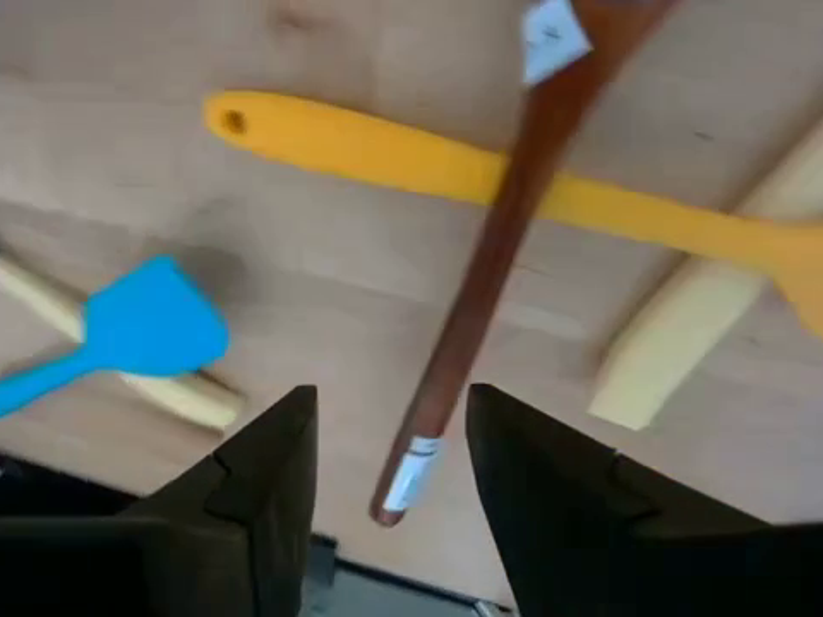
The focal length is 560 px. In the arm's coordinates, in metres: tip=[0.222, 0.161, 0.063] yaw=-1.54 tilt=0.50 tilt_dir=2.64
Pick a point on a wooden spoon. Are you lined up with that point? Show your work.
Wooden spoon: pixel (506, 240)
Going straight down, the gripper lands at: (436, 227)
Error right in the image ≈ 0.017 m
Error up in the image ≈ 0.010 m (measured in the arm's xy plane; from this camera angle, the point appears below the landing spot)
Image right, in the arm's axes = (cos(yaw), sin(yaw)) = (cos(-1.54), sin(-1.54)) = (0.031, -1.000)
Image up, in the arm's axes = (-sin(yaw), cos(yaw)) = (1.000, 0.031)
Move = error right × image right + error up × image up = 0.017 × (0.031, -1.000) + 0.010 × (1.000, 0.031) = (0.011, -0.017) m
Target = tip + move = (0.222, 0.161) + (0.011, -0.017) = (0.233, 0.144) m
Distance to move = √(0.011² + (-0.017)²) = 0.02025 m
Lined up (within 0.02 m)? 0.02025 ≥ 0.02, so no
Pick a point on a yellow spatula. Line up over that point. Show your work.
Yellow spatula: pixel (474, 163)
Going straight down, the gripper lands at: (436, 227)
Error right in the image ≈ 0.006 m
Error up in the image ≈ 0.025 m
Image right, in the arm's axes = (cos(yaw), sin(yaw)) = (cos(-1.54), sin(-1.54)) = (0.031, -1.000)
Image up, in the arm's axes = (-sin(yaw), cos(yaw)) = (1.000, 0.031)
Move = error right × image right + error up × image up = 0.006 × (0.031, -1.000) + 0.025 × (1.000, 0.031) = (0.025, -0.005) m
Target = tip + move = (0.222, 0.161) + (0.025, -0.005) = (0.247, 0.156) m
Distance to move = √(0.025² + (-0.005)²) = 0.025 m
Lined up to begin with (within 0.02 m)? 0.025 ≥ 0.02, so no
